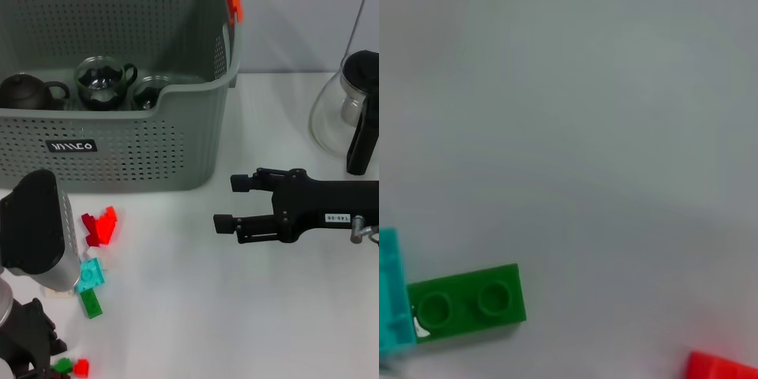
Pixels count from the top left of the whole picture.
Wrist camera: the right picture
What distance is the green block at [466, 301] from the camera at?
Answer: 0.181 m.
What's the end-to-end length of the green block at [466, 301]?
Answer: 0.030 m.
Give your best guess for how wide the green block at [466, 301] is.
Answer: 0.016 m.
